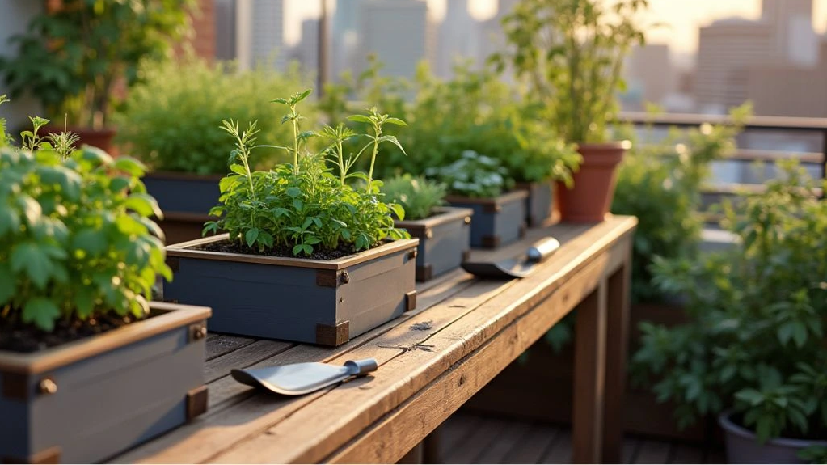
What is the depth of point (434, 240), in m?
2.477
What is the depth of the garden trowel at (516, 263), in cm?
255.7
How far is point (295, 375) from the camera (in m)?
1.486
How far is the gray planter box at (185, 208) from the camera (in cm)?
301.4
